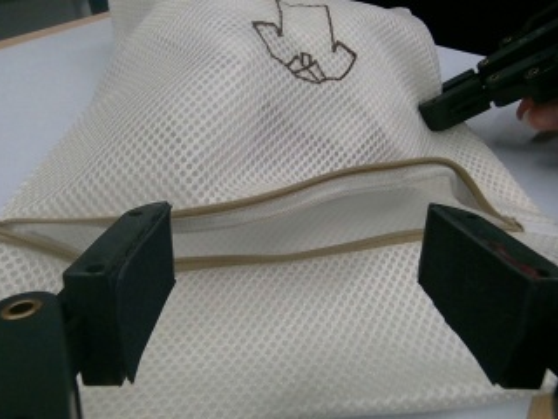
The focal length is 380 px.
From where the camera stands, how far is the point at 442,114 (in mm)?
262

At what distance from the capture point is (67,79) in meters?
0.331

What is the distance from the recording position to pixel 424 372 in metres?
0.161

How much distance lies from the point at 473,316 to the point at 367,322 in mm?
93

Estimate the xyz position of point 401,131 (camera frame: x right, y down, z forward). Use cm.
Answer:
(7.6, -4.8, 23.9)

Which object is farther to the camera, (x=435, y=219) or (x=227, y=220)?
(x=227, y=220)

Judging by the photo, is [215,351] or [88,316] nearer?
[88,316]

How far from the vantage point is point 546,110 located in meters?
0.240

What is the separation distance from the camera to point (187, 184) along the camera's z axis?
175 millimetres

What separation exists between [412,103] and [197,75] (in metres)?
0.150

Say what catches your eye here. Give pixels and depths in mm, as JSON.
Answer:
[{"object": "bag", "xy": [241, 112], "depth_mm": 192}]

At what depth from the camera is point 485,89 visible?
0.248 metres

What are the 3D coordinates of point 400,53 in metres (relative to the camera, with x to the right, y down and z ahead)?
(0.081, -0.105, 0.256)

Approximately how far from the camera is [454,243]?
3.56 inches

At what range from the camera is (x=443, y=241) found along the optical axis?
94 mm

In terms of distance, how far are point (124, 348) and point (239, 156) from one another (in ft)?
0.447

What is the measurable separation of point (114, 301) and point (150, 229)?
2.1cm

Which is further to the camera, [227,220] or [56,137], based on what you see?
[56,137]
